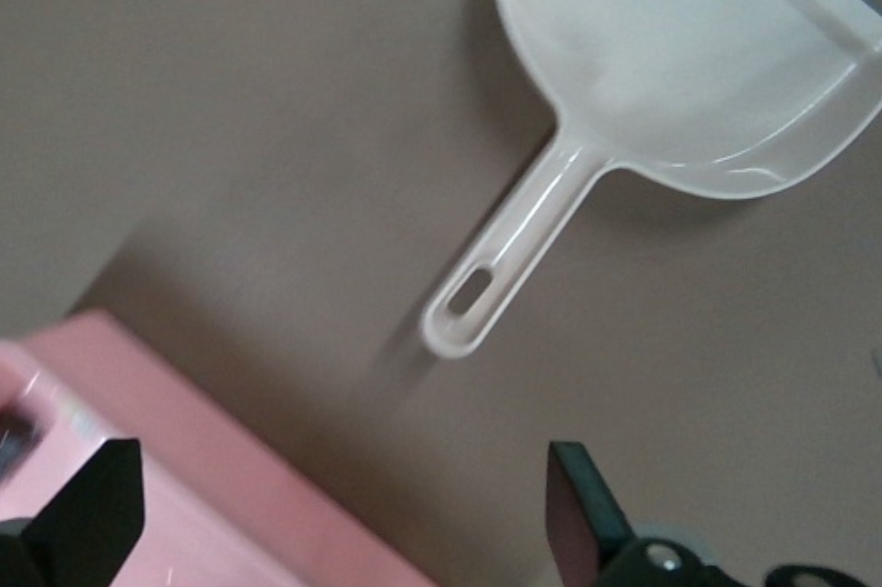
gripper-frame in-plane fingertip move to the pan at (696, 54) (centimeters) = right by 18.5; up by 13.8
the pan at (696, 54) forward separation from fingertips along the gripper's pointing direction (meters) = 0.238
